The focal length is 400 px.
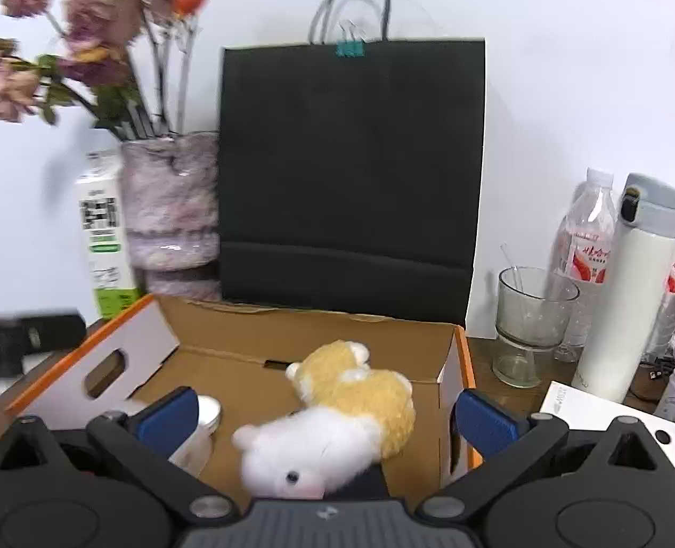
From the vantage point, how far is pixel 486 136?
40.7 cm

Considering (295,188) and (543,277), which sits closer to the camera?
(295,188)

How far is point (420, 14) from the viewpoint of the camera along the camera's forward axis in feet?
1.217

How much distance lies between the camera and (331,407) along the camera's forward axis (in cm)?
23.5

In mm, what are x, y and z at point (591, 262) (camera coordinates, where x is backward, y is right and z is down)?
(-367, 275, -16)

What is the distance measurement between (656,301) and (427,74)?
28.7 centimetres

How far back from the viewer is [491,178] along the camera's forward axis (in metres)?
0.422

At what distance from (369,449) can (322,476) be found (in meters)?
0.033

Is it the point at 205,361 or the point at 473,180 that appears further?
the point at 205,361

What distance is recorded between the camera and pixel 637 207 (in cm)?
25.5

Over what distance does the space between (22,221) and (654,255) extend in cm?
101.0

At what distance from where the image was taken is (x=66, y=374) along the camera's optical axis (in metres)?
0.274

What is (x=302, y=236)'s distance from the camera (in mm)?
382

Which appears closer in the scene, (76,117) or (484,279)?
(484,279)

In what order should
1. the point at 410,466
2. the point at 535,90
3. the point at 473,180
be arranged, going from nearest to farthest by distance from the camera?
the point at 410,466 < the point at 473,180 < the point at 535,90

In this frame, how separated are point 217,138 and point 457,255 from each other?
0.841 feet

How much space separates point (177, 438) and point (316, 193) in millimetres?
289

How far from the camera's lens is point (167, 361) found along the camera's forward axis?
1.340ft

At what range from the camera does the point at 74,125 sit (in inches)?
20.75

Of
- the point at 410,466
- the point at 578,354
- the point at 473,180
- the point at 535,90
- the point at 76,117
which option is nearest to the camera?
the point at 410,466

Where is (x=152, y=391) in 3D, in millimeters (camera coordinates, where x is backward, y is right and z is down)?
(-359, -189, 118)

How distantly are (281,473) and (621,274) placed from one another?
1.043 feet

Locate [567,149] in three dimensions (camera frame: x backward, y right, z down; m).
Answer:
(-0.386, 0.264, -0.147)
